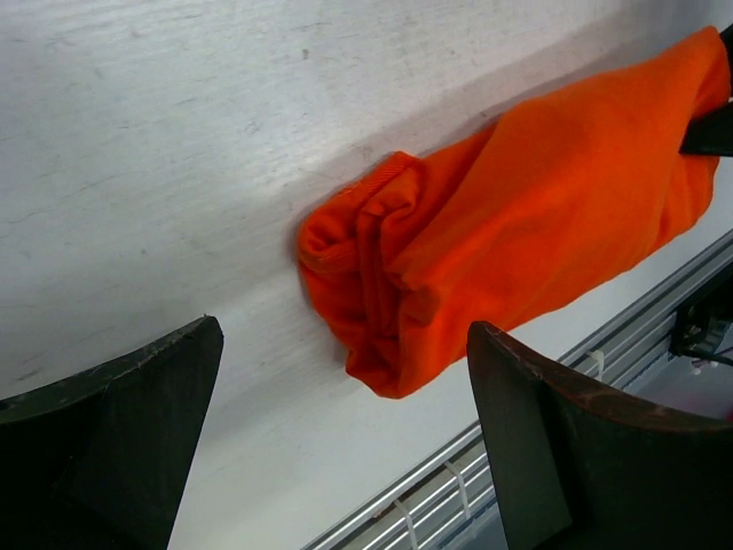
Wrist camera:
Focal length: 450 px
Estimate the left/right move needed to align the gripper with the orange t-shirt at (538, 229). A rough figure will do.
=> 7 cm right.
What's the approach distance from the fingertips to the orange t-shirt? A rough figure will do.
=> 4 cm.
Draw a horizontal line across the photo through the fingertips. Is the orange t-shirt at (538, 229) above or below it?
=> Above.
